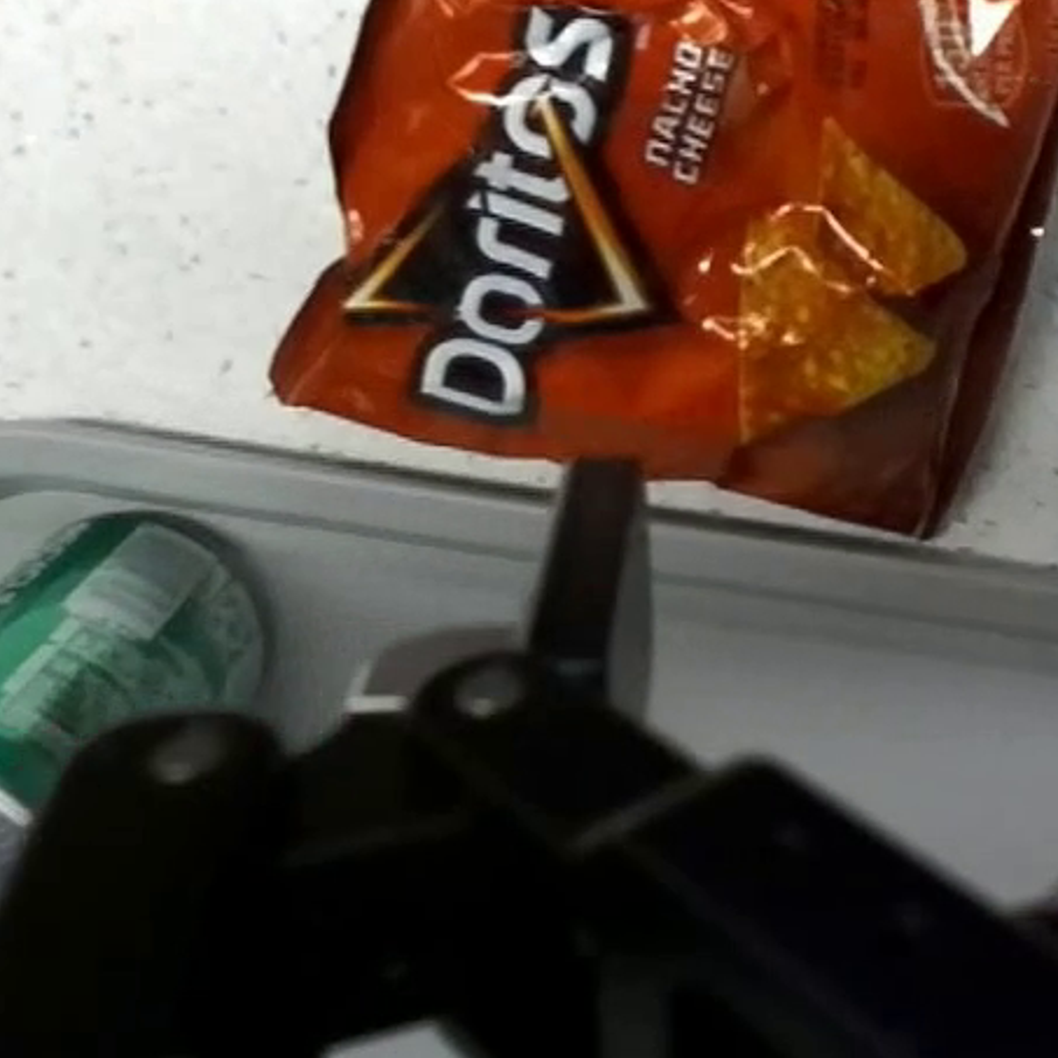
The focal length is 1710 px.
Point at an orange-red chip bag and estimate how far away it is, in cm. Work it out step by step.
Pixel: (699, 199)
Opposite edges: (342, 90), (1029, 259)
Apparent size = √((1029 − 342)² + (259 − 90)²) = 707 px
True size ≈ 13.2 cm
Distance = focal length × true size / apparent size = 1710 × 13.2 / 707 = 31.9 cm
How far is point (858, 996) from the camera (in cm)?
8.3
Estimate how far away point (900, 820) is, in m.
0.394
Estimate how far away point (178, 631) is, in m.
0.351
